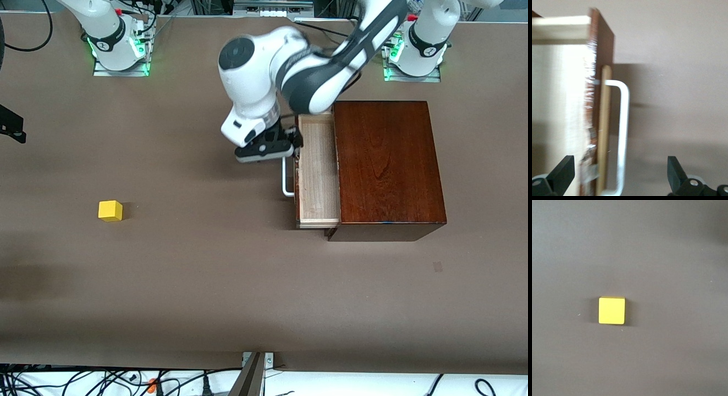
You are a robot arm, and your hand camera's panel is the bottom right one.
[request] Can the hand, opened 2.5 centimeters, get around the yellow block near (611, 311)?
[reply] no
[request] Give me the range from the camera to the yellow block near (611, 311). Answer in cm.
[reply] 52.7 centimeters
